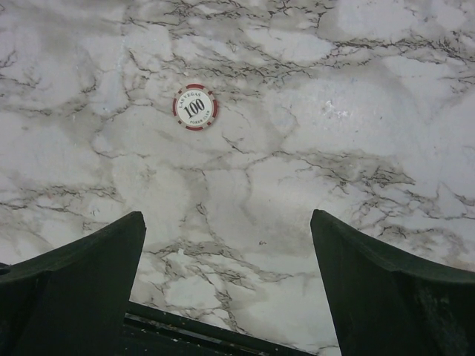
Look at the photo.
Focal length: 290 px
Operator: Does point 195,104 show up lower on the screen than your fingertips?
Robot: No.
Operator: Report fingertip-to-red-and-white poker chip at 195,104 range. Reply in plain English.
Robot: Distance from the claw tips to the red-and-white poker chip at 195,104 is estimated at 0.15 m.
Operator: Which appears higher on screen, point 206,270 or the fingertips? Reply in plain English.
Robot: In the photo, the fingertips appear higher than point 206,270.
